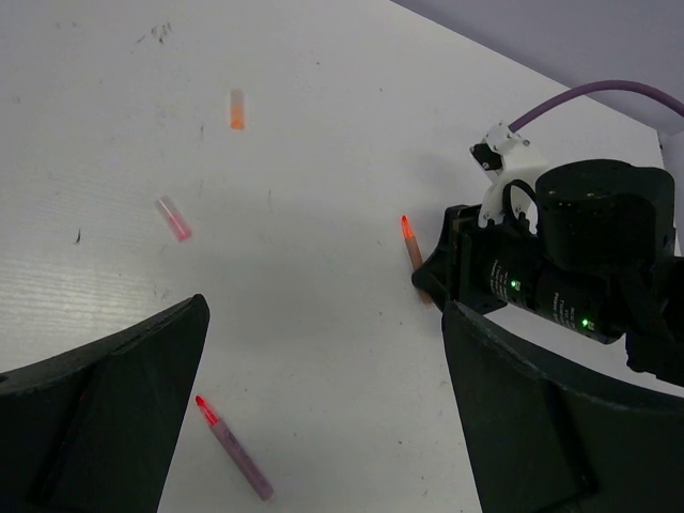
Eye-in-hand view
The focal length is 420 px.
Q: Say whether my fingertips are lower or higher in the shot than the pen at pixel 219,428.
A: The fingertips are higher in the shot.
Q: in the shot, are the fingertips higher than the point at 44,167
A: No.
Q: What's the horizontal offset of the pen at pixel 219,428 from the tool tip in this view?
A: Around 9.2 centimeters to the left.
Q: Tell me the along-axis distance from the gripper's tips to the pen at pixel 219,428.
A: Approx. 2.6 centimeters.
